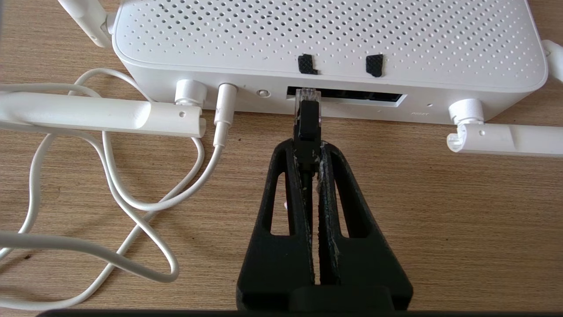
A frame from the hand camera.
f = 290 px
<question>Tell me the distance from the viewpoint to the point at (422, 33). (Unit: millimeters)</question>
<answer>Looks like 132 mm.</answer>
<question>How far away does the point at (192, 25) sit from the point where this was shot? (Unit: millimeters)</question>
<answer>Its depth is about 126 mm.</answer>
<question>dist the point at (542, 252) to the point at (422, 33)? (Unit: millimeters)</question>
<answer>It comes to 121 mm.</answer>
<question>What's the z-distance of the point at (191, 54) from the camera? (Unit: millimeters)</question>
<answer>About 122 mm from the camera.</answer>
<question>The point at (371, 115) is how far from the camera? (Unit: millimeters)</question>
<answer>The camera is 151 mm from the point at (371, 115).</answer>
